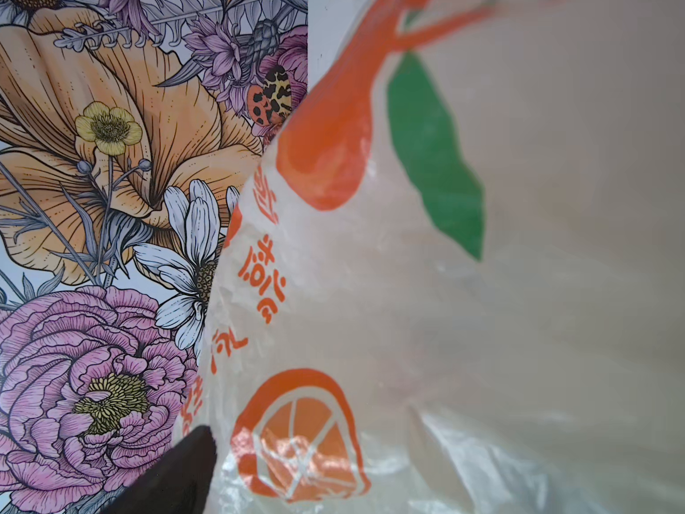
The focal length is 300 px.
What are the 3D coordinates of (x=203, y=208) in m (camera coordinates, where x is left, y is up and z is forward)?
(0.213, 0.068, 0.478)

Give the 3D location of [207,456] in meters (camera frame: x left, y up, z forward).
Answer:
(0.040, -0.056, 0.089)

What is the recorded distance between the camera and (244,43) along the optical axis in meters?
0.460

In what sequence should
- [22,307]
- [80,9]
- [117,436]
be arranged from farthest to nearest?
[117,436]
[22,307]
[80,9]

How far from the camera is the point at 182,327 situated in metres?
0.500

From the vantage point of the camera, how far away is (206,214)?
0.482 meters

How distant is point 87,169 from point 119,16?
0.587 ft

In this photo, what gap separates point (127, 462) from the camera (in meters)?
0.505

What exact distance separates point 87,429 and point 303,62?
0.633 metres

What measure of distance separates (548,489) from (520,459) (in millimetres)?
12

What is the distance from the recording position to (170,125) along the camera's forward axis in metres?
0.438

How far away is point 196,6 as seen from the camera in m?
0.427

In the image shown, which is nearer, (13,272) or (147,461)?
(13,272)

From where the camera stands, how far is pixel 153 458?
52.2 centimetres

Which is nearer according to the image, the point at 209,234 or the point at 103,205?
the point at 103,205

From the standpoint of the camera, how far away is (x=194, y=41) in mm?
433

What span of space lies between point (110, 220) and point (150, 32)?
0.766ft

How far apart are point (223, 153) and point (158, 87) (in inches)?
4.07

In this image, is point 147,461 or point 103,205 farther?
point 147,461

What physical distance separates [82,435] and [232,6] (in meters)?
0.631

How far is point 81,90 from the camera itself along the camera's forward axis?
0.392m

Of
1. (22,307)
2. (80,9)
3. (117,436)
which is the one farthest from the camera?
(117,436)

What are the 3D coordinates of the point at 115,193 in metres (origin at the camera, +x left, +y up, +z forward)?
(0.305, 0.079, 0.427)
